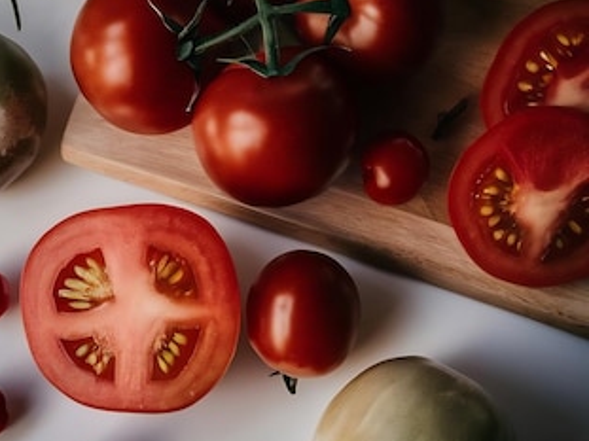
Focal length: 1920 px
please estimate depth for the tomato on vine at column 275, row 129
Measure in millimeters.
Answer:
672 millimeters.
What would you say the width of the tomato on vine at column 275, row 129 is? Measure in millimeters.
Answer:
59 millimeters.
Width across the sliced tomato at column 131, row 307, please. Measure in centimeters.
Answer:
7.5 centimeters.
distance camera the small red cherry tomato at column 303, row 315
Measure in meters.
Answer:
0.684 meters.
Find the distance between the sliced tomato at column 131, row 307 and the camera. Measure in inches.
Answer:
27.3 inches.
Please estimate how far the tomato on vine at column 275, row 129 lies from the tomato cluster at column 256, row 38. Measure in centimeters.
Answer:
6.7 centimeters.
